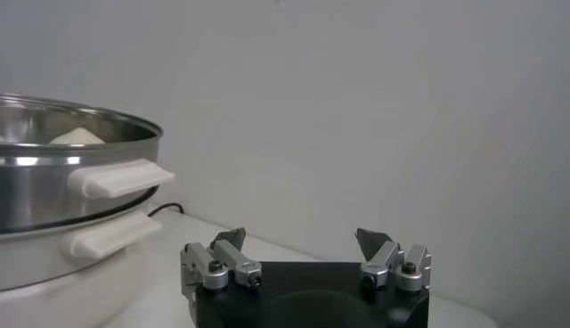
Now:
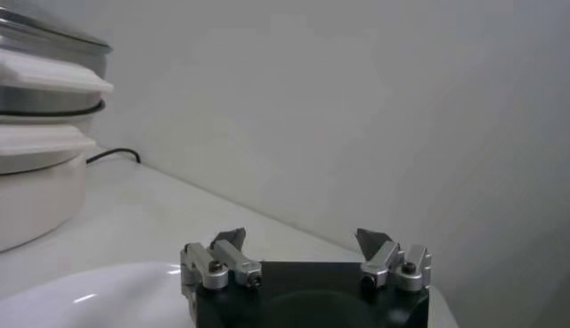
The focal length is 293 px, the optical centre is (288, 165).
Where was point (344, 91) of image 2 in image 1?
[373, 132]
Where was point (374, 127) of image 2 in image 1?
[407, 164]
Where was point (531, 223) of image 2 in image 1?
out of view
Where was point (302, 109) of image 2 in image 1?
[334, 152]
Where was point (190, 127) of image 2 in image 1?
[228, 178]
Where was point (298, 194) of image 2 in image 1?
[338, 233]
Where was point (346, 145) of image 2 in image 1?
[381, 183]
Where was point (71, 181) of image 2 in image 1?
[138, 255]
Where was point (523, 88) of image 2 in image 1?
[557, 114]
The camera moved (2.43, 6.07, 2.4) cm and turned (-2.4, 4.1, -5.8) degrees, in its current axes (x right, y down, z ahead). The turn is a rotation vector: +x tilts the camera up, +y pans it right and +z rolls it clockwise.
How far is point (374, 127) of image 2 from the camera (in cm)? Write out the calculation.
Match in image 1: (407, 164)
Lens distortion: small
Corrected for the turn = (407, 164) rotated by (2.4, -4.1, 5.8) degrees = (383, 163)
Disparity in y = 163 - 127 = 36 px
Pixels from centre = 163 - 165 = -2 px
Depth = (focal length * move down - pixels from centre * move ahead) / disparity = (293 * 6.07 - (-2) * 2.4) / 36 = (1778.51 - (-4.8)) / 36 = 1783.31 / 36 = 49.5 cm
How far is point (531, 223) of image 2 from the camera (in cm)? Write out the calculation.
Match in image 1: out of view, so can't triangulate
Depth ~ 46.5 cm
